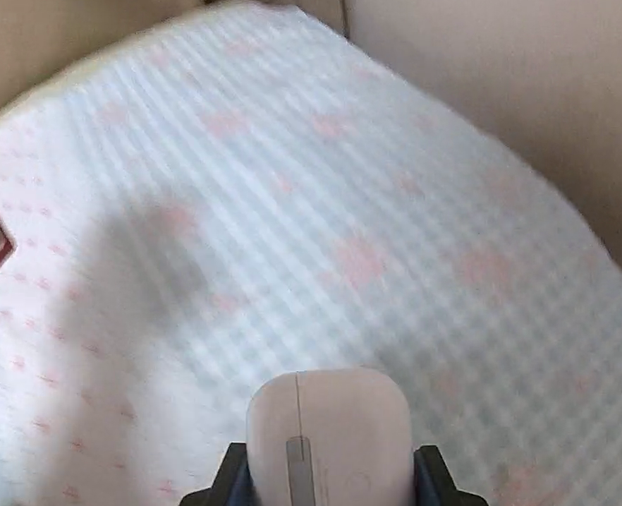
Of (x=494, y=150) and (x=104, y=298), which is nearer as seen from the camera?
(x=104, y=298)

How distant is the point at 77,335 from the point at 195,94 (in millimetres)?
292

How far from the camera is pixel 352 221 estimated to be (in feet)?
1.098

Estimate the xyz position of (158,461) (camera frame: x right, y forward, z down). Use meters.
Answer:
(-0.102, 0.245, 0.131)

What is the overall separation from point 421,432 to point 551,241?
192mm

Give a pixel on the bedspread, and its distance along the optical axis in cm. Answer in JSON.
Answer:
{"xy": [365, 233], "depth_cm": 32.7}

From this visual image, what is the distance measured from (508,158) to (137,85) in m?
0.428

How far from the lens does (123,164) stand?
0.405 metres

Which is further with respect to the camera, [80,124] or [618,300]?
[80,124]

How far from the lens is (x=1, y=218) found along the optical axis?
0.392 metres

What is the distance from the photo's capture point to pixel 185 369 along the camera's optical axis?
280mm

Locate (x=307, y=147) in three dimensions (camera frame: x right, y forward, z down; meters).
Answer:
(-0.003, 0.388, -0.096)

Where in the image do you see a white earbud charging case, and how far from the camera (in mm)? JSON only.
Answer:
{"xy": [330, 473], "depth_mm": 91}

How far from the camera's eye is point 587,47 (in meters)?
0.375

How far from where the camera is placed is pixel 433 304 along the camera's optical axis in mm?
289

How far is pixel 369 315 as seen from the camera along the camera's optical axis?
0.288 metres

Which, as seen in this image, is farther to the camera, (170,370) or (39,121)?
(39,121)

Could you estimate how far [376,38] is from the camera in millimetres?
705

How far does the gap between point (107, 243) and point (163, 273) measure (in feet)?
0.240
